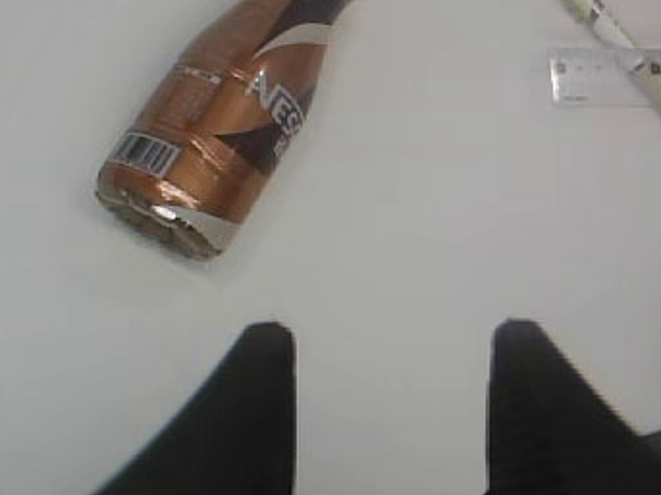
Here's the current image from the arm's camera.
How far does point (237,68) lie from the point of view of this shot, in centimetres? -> Looks like 36.6 cm.
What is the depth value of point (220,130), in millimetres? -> It's 360 mm away.
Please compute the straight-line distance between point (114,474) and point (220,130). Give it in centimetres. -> Close to 14.0 cm.
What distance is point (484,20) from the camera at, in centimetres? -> Roughly 44.8 cm from the viewpoint.
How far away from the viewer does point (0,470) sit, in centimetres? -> It's roughly 37.7 cm from the lens.
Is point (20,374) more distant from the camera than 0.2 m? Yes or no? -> yes
